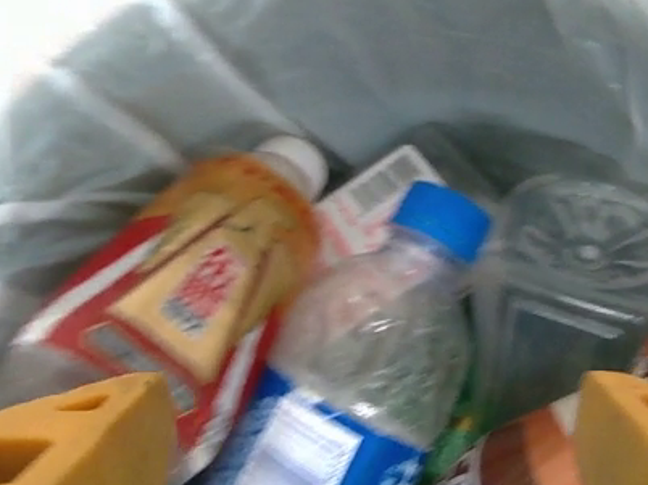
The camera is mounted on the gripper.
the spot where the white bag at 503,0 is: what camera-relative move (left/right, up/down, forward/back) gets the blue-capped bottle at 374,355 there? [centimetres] 3.7 right, 10.0 up and 0.8 forward
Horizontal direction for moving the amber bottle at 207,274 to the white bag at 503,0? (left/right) right
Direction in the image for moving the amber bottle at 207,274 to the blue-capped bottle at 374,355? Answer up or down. down
